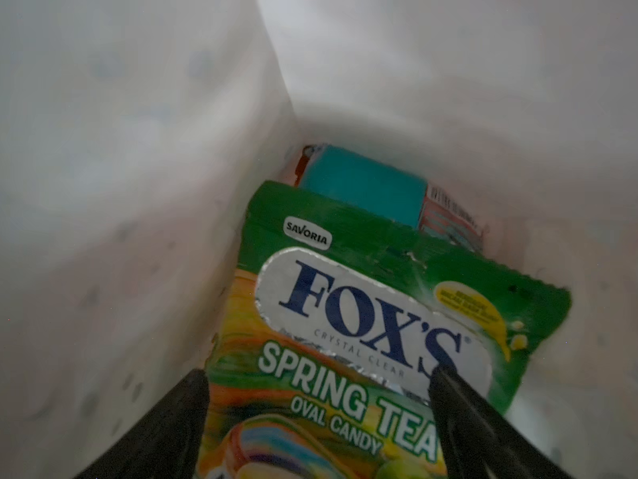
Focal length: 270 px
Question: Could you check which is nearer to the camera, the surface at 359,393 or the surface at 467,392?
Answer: surface at 467,392

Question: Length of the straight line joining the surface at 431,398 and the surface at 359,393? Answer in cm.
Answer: 2.6

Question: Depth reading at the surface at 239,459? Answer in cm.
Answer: 10.6

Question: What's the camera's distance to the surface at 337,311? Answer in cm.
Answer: 11.5

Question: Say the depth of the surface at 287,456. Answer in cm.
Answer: 10.5

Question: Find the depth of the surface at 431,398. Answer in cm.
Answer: 9.7

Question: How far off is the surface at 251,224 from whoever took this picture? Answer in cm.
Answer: 12.4

